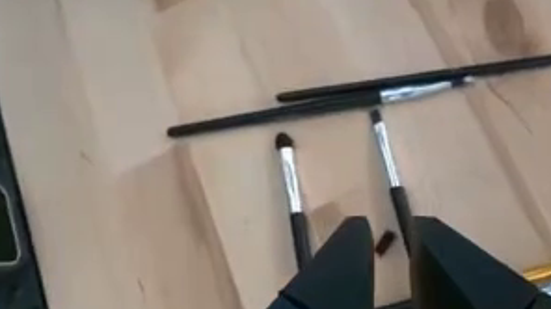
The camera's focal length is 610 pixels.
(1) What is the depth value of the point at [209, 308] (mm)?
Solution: approx. 275 mm
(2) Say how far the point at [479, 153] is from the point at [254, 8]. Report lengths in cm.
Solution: approx. 12.9 cm
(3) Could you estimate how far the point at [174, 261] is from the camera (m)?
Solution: approx. 0.286 m
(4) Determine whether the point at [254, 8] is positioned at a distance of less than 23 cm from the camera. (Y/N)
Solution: N
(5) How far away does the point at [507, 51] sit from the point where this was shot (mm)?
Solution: approx. 247 mm
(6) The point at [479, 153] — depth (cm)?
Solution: approx. 24.4 cm
